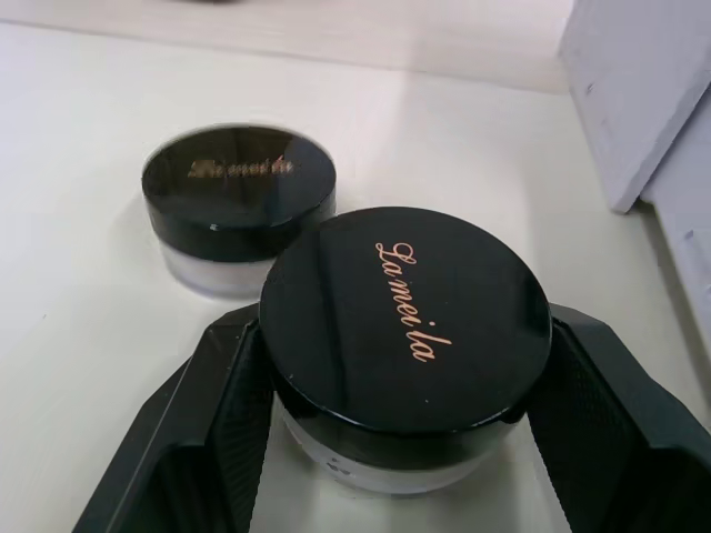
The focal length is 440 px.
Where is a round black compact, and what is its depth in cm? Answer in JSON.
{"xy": [406, 322], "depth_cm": 7.4}
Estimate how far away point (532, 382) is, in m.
0.067
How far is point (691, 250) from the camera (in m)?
0.120
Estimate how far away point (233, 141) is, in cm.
13.1
